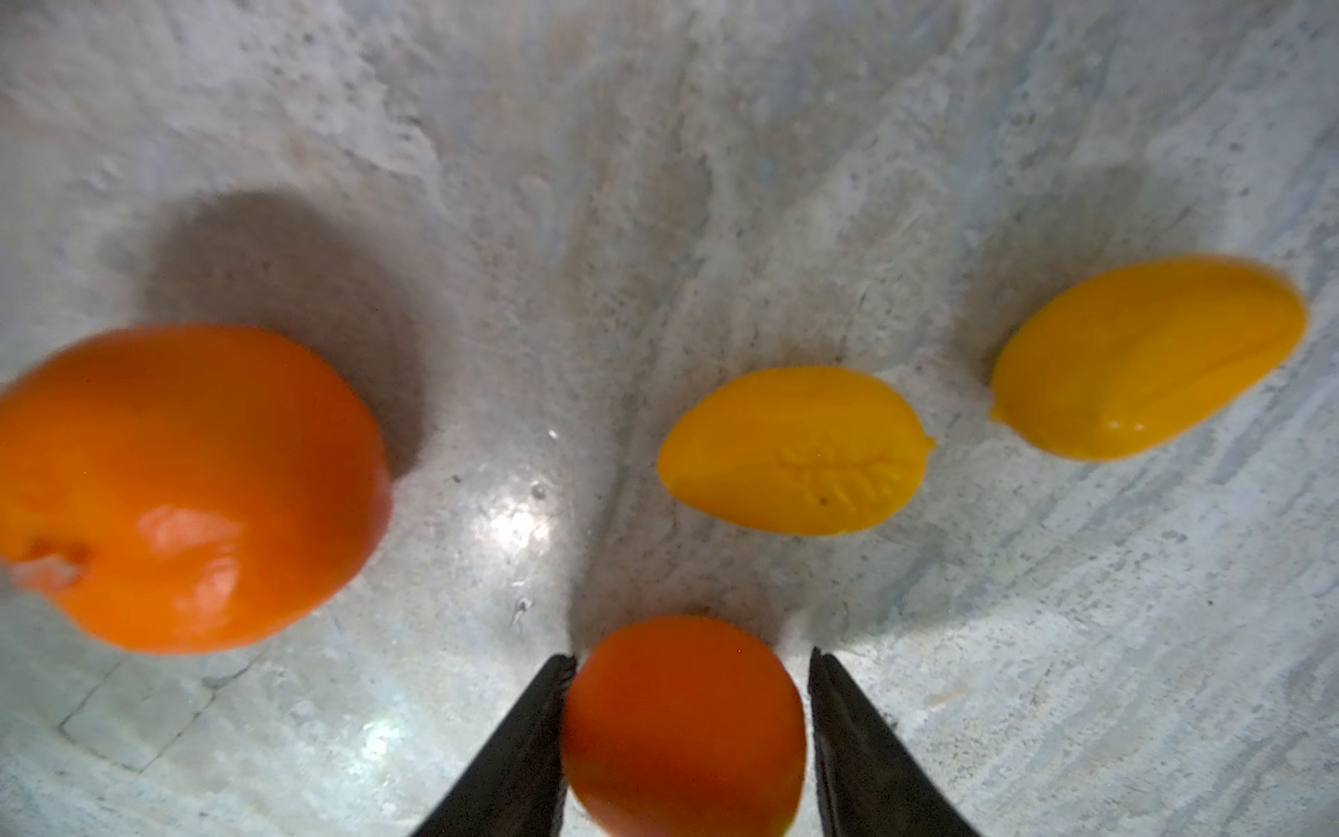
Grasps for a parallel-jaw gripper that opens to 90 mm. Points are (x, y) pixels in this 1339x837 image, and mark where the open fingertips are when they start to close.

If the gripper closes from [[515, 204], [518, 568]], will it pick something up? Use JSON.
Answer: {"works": false, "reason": "misses"}

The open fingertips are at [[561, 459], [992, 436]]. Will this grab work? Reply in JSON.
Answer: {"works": false, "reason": "blocked"}

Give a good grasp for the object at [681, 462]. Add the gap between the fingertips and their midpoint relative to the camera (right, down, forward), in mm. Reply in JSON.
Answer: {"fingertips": [[774, 543], [785, 284]], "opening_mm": 43, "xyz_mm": [15, 2, 78]}

